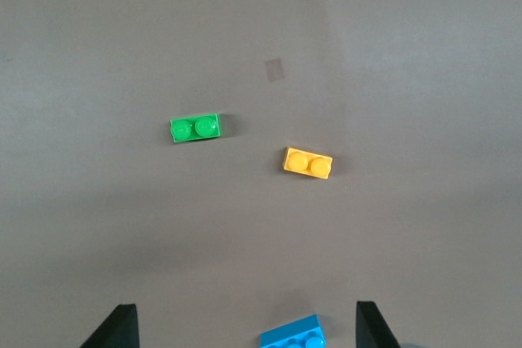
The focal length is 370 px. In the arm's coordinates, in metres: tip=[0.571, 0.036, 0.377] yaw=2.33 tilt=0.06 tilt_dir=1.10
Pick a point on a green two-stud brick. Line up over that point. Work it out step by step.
Green two-stud brick: at (196, 127)
Spot straight below the gripper: (259, 174)
Offset right in the image ≈ -0.081 m
Offset up in the image ≈ 0.071 m
Image right, in the arm's axes = (cos(yaw), sin(yaw)) = (cos(2.33), sin(2.33)) = (-0.688, 0.725)
Image up, in the arm's axes = (-sin(yaw), cos(yaw)) = (-0.725, -0.688)
Move = offset right · image right + offset up · image up = -0.081 · (-0.688, 0.725) + 0.071 · (-0.725, -0.688) = (0.004, -0.108) m
Target = tip + move = (0.571, 0.036) + (0.004, -0.108) = (0.575, -0.072) m
Length of the move = √(0.004² + (-0.108)²) = 0.108 m
Lined up before moving (within 0.02 m)? 0.108 ≥ 0.02, so no
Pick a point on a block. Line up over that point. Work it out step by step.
Block: at (298, 338)
Spot straight below the gripper: (259, 174)
Offset right in the image ≈ 0.051 m
Offset up in the image ≈ -0.234 m
Image right, in the arm's axes = (cos(yaw), sin(yaw)) = (cos(2.33), sin(2.33)) = (-0.688, 0.725)
Image up, in the arm's axes = (-sin(yaw), cos(yaw)) = (-0.725, -0.688)
Move = offset right · image right + offset up · image up = 0.051 · (-0.688, 0.725) + (-0.234) · (-0.725, -0.688) = (0.135, 0.198) m
Target = tip + move = (0.571, 0.036) + (0.135, 0.198) = (0.706, 0.234) m
Length of the move = √(0.135² + 0.198²) = 0.240 m
Lined up before moving (within 0.02 m)? 0.240 ≥ 0.02, so no
